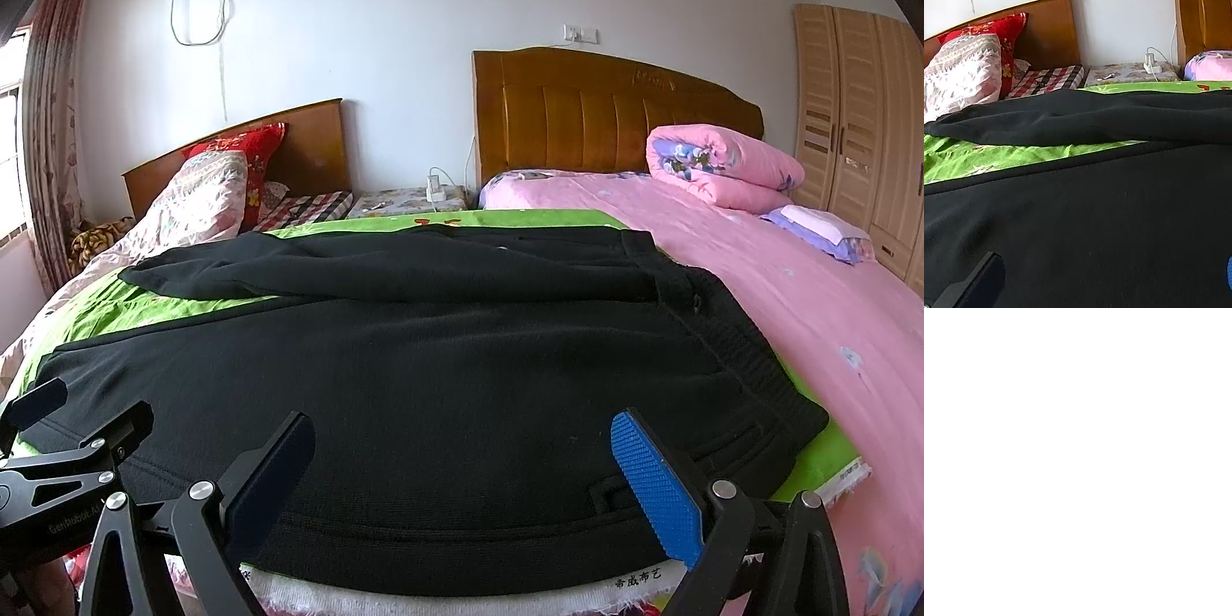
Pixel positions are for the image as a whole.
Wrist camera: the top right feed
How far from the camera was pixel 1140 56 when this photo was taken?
1563 millimetres

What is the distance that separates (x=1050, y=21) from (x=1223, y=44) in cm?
101.5

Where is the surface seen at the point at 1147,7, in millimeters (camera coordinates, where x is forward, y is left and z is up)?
(1409, -378, 885)

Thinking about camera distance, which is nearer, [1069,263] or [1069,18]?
[1069,263]

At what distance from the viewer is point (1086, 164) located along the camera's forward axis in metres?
0.29

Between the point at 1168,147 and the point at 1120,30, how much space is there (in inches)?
56.22

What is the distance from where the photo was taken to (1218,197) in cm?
20.5

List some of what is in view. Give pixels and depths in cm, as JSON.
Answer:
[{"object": "pale patterned quilt", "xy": [952, 80], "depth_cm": 120.8}, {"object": "black pants", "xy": [1118, 220], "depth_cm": 20.8}]

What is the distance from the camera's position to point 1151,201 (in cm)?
21.9

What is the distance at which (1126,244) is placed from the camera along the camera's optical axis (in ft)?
0.61

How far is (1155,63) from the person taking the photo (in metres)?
1.41

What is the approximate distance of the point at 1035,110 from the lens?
42.5cm

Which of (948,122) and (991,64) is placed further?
(991,64)

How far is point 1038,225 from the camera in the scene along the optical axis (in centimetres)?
22.0

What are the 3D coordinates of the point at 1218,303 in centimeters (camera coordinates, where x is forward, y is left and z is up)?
(12.7, -8.1, -8.9)

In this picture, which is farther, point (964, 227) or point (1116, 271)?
point (964, 227)

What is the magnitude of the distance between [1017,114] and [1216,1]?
139.9cm

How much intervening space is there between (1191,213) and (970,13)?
185.2 cm
